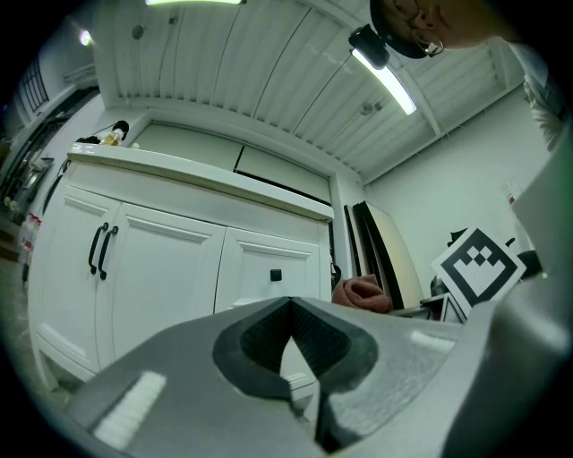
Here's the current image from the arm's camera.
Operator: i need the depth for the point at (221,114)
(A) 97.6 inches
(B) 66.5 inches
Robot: (B)
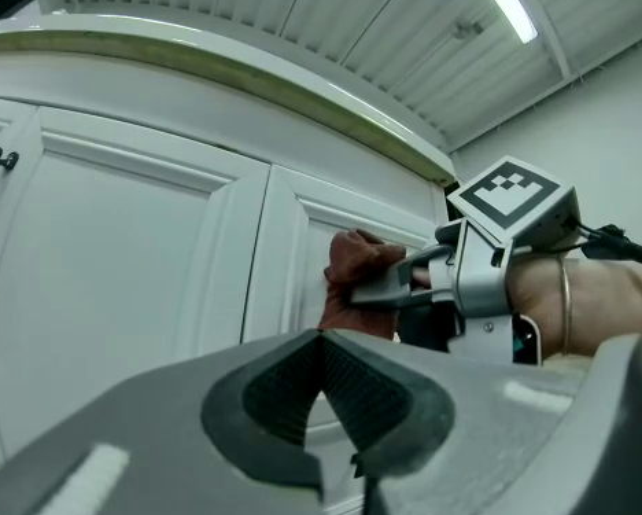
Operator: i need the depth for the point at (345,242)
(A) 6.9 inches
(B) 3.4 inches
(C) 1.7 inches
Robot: (A)
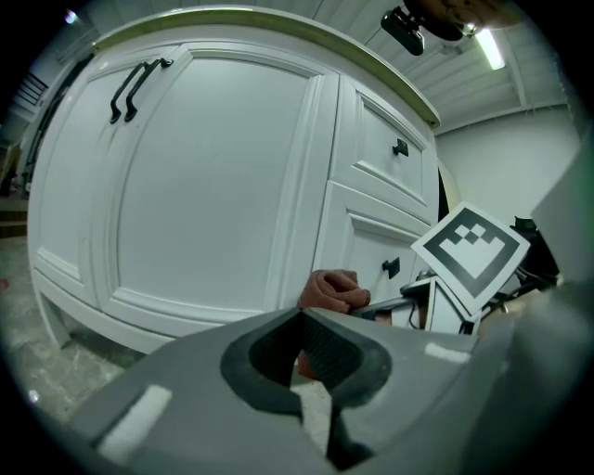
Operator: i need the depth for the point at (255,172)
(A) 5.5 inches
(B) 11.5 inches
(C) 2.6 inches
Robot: (A)
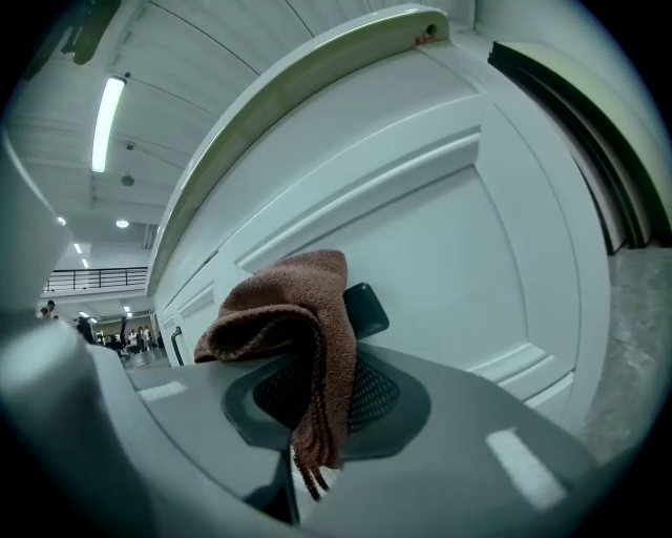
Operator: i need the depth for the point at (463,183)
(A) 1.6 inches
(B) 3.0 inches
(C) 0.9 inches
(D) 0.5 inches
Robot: (B)
